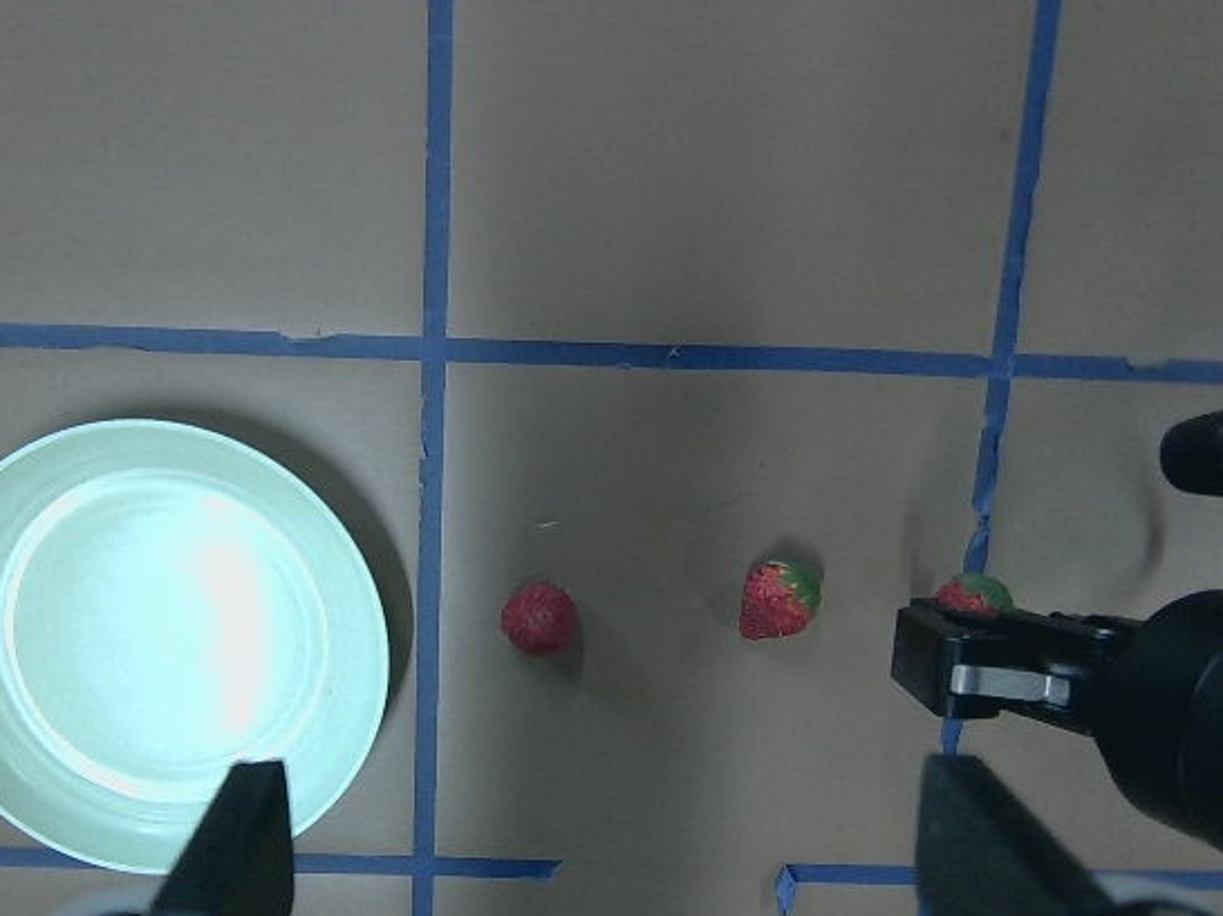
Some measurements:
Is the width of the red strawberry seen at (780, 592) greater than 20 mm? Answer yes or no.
yes

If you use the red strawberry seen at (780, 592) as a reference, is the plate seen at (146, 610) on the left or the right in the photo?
left

